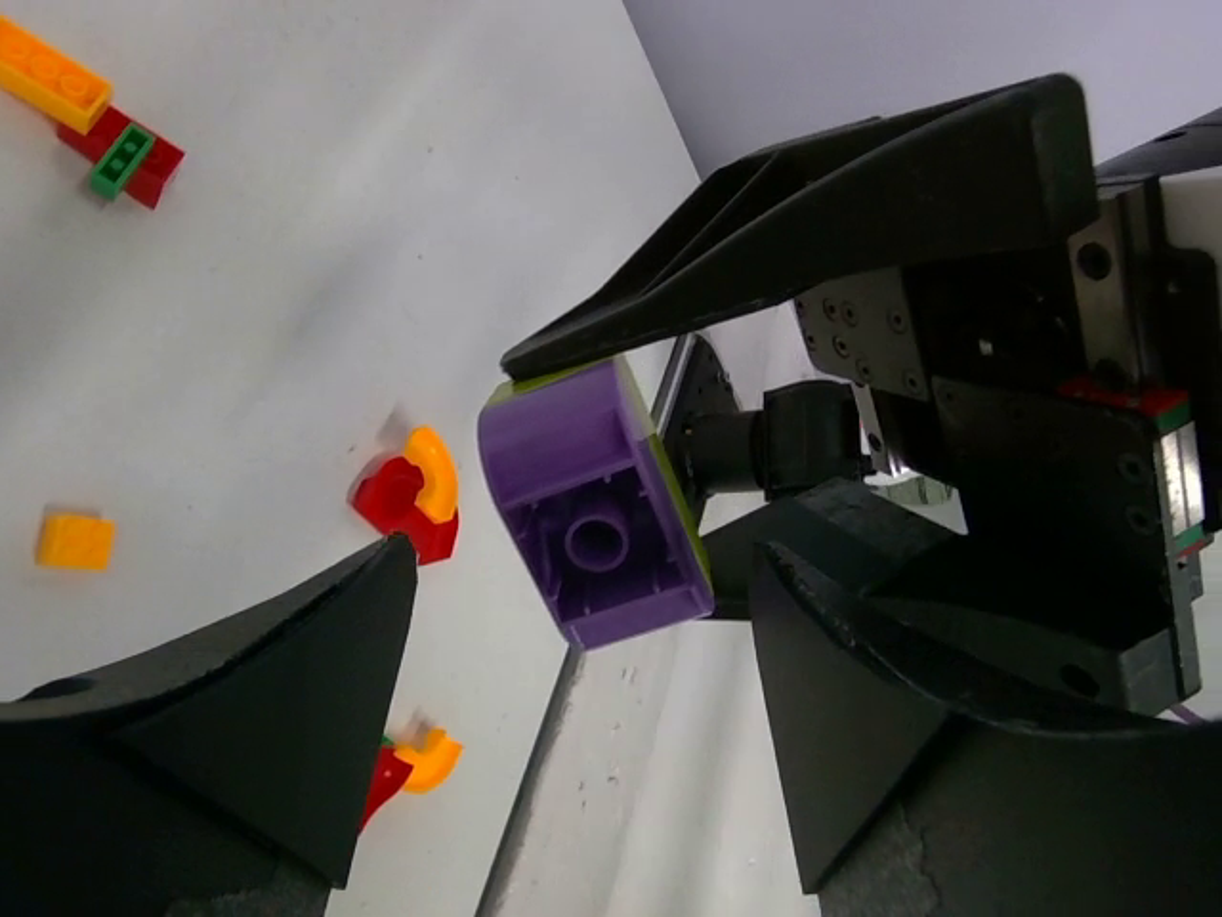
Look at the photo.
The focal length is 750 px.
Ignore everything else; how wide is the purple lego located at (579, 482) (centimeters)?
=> roughly 3.4 centimeters
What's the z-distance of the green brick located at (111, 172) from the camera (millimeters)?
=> About 232 millimeters from the camera.
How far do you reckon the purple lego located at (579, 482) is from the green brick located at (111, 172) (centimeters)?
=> About 19.6 centimeters apart.
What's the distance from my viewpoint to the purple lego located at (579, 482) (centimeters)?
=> About 15.1 centimeters.
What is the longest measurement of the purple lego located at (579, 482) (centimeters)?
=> Around 5.9 centimeters long.
